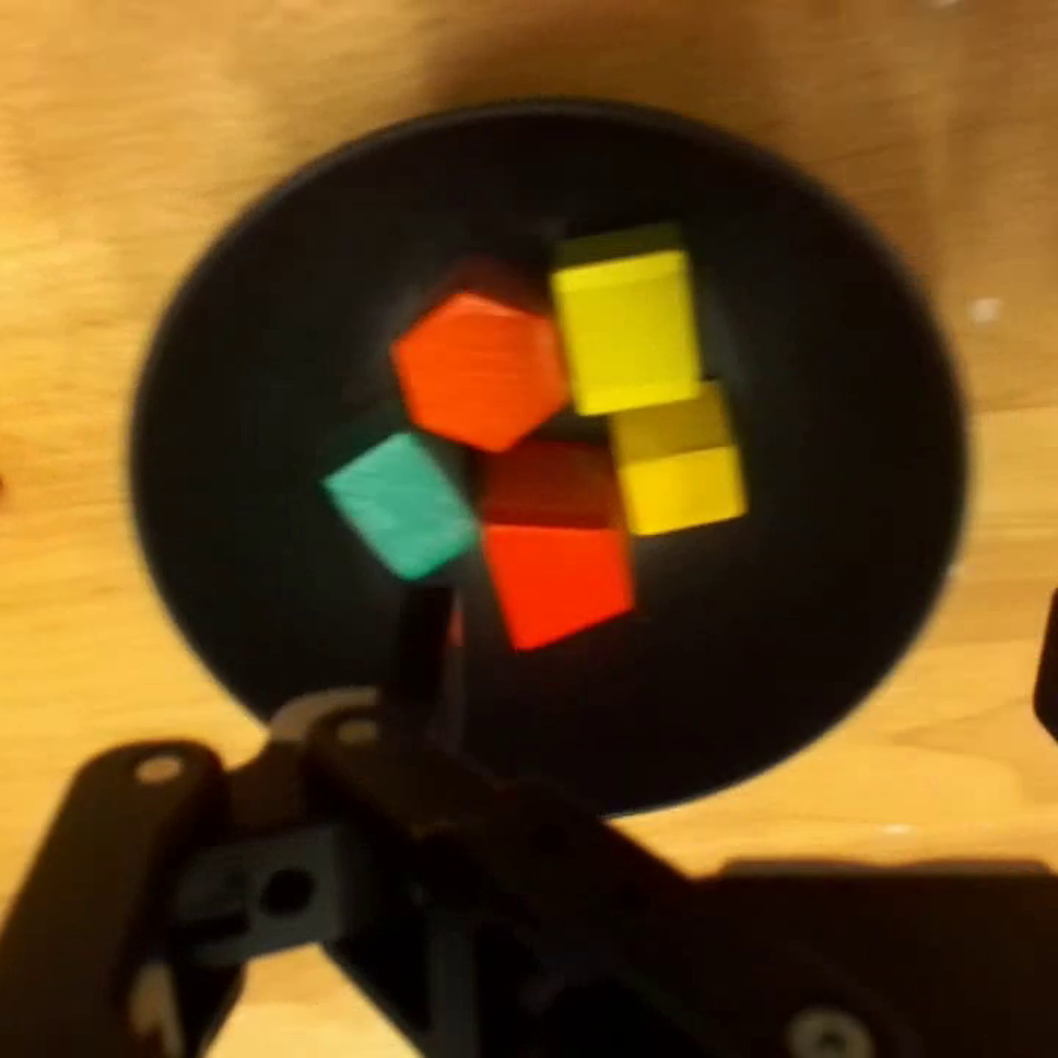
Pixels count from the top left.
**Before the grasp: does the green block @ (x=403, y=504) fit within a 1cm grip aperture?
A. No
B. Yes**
A

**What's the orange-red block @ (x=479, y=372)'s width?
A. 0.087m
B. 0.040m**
B

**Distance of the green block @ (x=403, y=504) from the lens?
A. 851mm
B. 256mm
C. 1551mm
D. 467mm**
B

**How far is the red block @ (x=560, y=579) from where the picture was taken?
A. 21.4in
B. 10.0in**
B

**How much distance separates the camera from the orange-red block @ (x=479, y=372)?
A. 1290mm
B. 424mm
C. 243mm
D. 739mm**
C

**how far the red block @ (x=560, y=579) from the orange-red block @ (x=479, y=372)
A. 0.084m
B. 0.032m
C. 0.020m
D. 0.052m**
D

